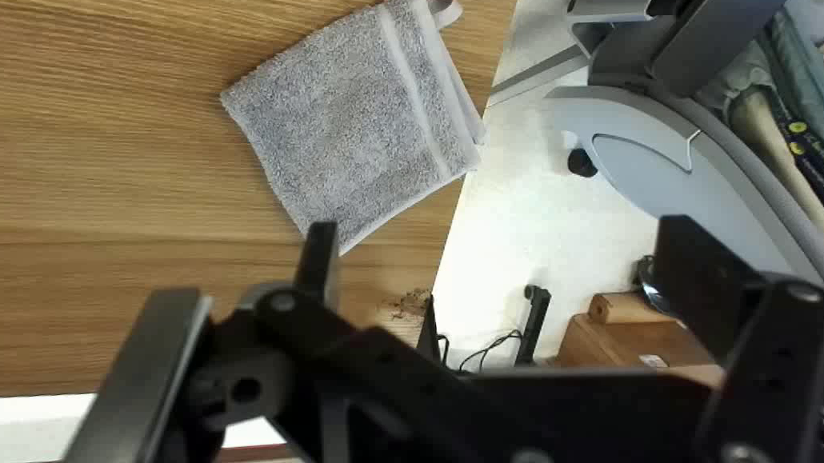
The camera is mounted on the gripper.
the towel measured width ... 17.3 cm.
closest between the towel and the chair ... The towel.
